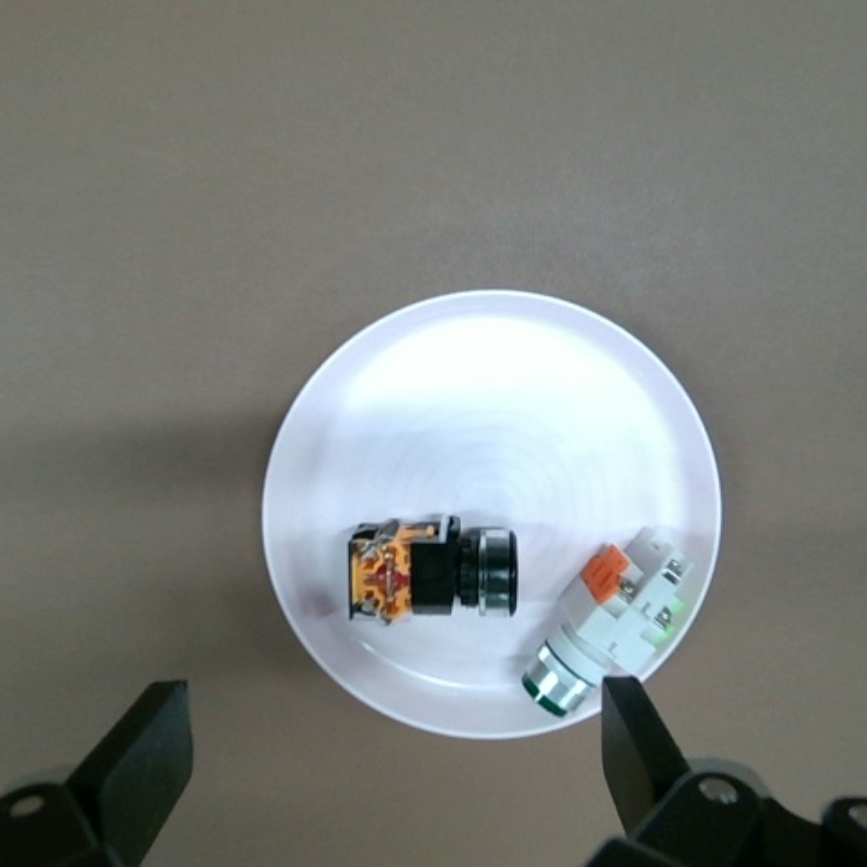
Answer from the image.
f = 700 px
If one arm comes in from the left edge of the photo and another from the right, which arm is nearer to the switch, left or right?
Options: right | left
right
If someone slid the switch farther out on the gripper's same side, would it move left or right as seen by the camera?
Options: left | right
right
